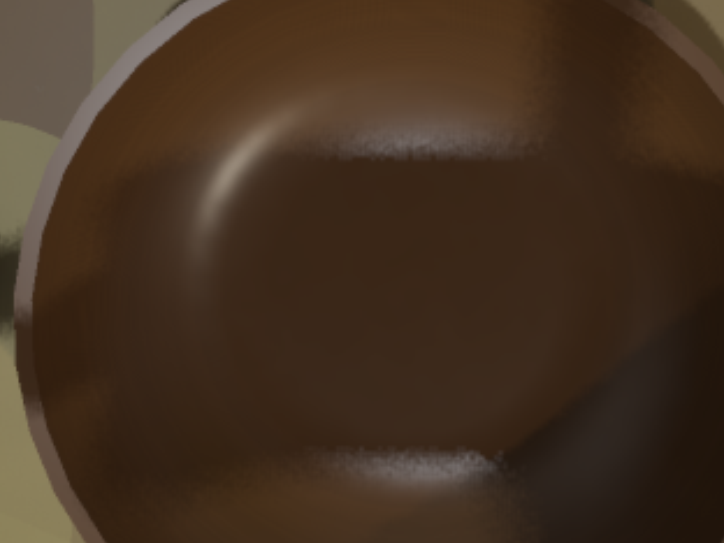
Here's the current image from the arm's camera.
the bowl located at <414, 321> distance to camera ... 26.1 centimeters
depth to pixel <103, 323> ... 24.9 centimeters
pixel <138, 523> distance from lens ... 25.0 centimeters
